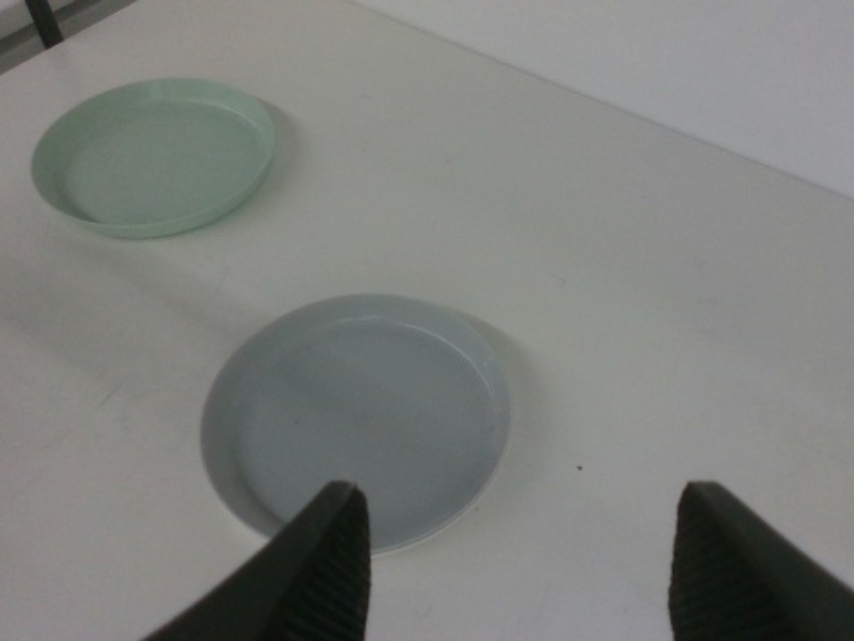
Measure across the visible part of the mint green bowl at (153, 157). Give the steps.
Real size ~ 18.5 cm
Opposite edges: (32, 174), (274, 143)
Size in pixels = sqrt((274 - 32)**2 + (174 - 143)**2) = 244 px
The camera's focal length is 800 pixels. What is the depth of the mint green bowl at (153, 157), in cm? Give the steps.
Distance = focal length * real size / size in pixels = 800 * 18.5 / 244 = 60.7 cm
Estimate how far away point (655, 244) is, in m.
0.60
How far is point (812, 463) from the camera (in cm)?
49.1
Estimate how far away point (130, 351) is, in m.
0.55
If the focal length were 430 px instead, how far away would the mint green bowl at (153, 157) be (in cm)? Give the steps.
Distance = focal length * real size / size in pixels = 430 * 18.5 / 244 = 32.6 cm
